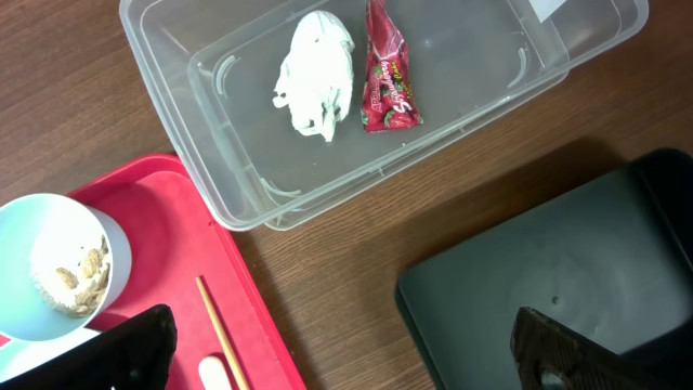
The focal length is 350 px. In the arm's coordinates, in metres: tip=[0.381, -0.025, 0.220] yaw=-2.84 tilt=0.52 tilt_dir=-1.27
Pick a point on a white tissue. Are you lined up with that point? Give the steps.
White tissue: pixel (314, 87)
Where the gripper would land: (344, 254)
Error right in the image ≈ -0.027 m
Error up in the image ≈ 0.145 m
Image right, in the arm's axes = (cos(yaw), sin(yaw)) = (cos(-2.84), sin(-2.84)) = (-0.955, -0.297)
Image up, in the arm's axes = (-sin(yaw), cos(yaw)) = (0.297, -0.955)
Move = error right × image right + error up × image up = -0.027 × (-0.955, -0.297) + 0.145 × (0.297, -0.955) = (0.069, -0.130) m
Goal = tip + move = (0.381, -0.025) + (0.069, -0.130) = (0.450, -0.155) m
Length of the move = √(0.069² + (-0.130)²) = 0.147 m
Lined up (within 0.02 m)? 0.147 ≥ 0.02, so no
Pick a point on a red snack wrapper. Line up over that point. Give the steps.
Red snack wrapper: pixel (391, 114)
Where the gripper would land: (344, 254)
Error right in the image ≈ 0.041 m
Error up in the image ≈ 0.124 m
Image right, in the arm's axes = (cos(yaw), sin(yaw)) = (cos(-2.84), sin(-2.84)) = (-0.955, -0.297)
Image up, in the arm's axes = (-sin(yaw), cos(yaw)) = (0.297, -0.955)
Move = error right × image right + error up × image up = 0.041 × (-0.955, -0.297) + 0.124 × (0.297, -0.955) = (-0.002, -0.131) m
Goal = tip + move = (0.381, -0.025) + (-0.002, -0.131) = (0.379, -0.156) m
Length of the move = √((-0.002)² + (-0.131)²) = 0.131 m
Lined up already (within 0.02 m)? 0.131 ≥ 0.02, so no
